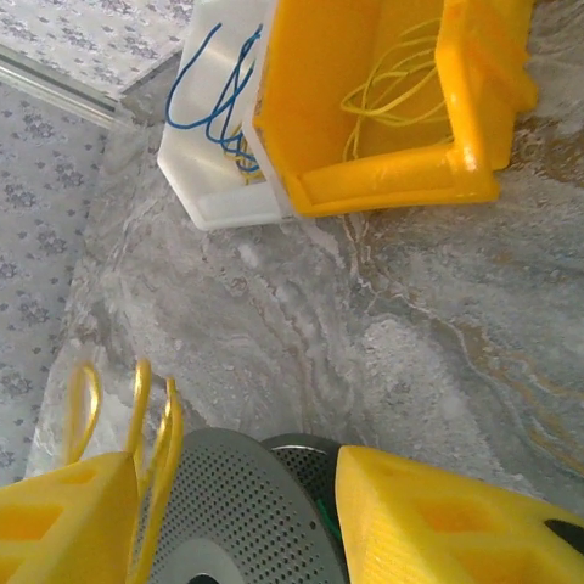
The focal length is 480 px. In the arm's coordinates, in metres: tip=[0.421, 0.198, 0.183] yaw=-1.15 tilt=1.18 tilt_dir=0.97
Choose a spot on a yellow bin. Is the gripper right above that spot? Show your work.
Yellow bin: pixel (325, 49)
Going straight down, the gripper lands at: (564, 495)
Offset right in the picture ≈ -0.036 m
Offset up in the picture ≈ 0.253 m
Picture right, in the arm's axes = (cos(yaw), sin(yaw)) = (cos(-1.15), sin(-1.15)) = (0.408, -0.913)
Picture up, in the arm's axes = (-sin(yaw), cos(yaw)) = (0.913, 0.408)
Move = offset right · picture right + offset up · picture up = -0.036 · (0.408, -0.913) + 0.253 · (0.913, 0.408) = (0.216, 0.136) m
Target = tip + move = (0.421, 0.198) + (0.216, 0.136) = (0.637, 0.334) m
Distance to move = √(0.216² + 0.136²) = 0.255 m
Lined up (within 0.02 m)? 0.255 ≥ 0.02, so no
